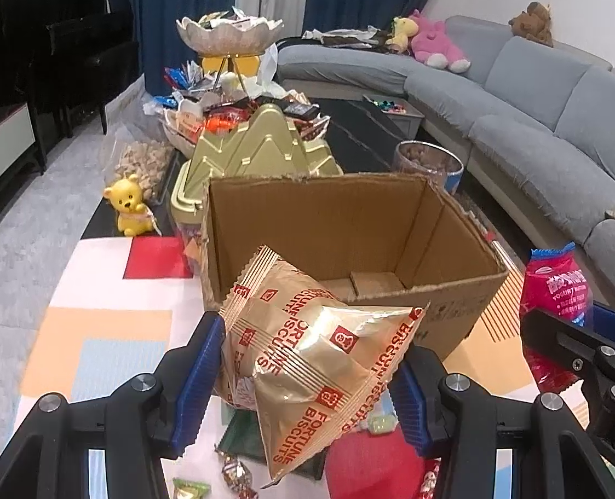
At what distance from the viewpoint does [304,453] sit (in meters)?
0.080

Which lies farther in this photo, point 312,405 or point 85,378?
point 85,378

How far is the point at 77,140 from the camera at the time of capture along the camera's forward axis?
1.612 meters

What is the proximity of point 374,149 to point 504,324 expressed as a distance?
0.509 metres

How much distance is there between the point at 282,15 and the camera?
2106 millimetres

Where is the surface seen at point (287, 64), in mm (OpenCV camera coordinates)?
(-108, -1045, 1697)

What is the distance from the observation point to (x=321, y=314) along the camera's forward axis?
3.62 inches

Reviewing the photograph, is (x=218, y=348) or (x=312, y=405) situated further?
(x=218, y=348)

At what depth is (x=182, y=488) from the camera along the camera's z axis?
209 millimetres

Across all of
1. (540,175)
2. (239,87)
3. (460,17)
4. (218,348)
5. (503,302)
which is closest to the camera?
(218,348)

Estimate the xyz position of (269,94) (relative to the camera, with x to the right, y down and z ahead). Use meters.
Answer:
(-0.078, -0.315, 0.634)

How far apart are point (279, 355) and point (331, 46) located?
7.122 ft

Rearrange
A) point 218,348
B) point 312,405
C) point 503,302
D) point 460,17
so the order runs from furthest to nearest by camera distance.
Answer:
point 460,17 → point 503,302 → point 218,348 → point 312,405

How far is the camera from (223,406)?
0.942ft

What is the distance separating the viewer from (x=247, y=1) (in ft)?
6.408

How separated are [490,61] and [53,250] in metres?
2.589

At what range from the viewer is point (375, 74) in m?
1.732

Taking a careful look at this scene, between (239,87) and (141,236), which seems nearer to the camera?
(141,236)

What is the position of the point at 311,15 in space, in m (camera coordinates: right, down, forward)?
(0.044, -1.798, 2.136)

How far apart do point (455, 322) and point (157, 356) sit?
0.953 feet

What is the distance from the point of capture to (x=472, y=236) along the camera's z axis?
0.931ft

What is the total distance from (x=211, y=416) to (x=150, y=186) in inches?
15.18

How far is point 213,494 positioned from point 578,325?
11.13 inches
